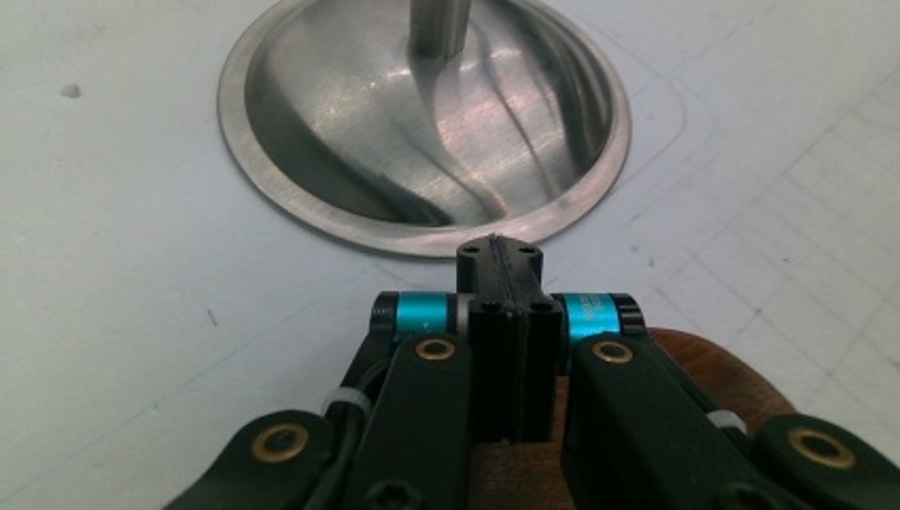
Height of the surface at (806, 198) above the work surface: 0.0 centimeters.
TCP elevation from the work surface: 1.8 centimeters.
